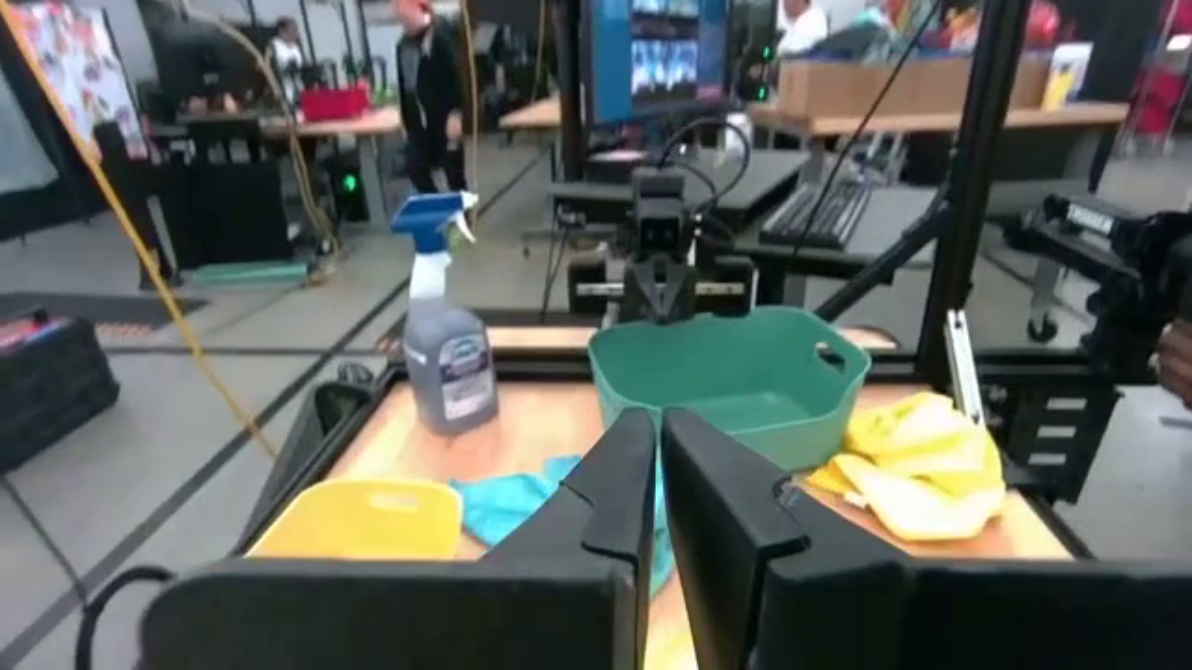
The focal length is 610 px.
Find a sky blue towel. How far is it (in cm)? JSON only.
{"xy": [503, 499], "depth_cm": 61.9}
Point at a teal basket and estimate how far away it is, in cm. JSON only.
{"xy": [764, 371], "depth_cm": 76.5}
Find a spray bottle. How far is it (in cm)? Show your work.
Position in the image: (444, 337)
Edge pixels: (431, 194), (456, 432)
Apparent span = sqrt((456 - 431)**2 + (432 - 194)**2) = 239 px
Real span ~ 28.7 cm
Depth = focal length * real span / apparent span = 610 * 28.7 / 239 = 73.3 cm
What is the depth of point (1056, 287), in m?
2.91
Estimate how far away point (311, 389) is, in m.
0.83
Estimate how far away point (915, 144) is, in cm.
290.0
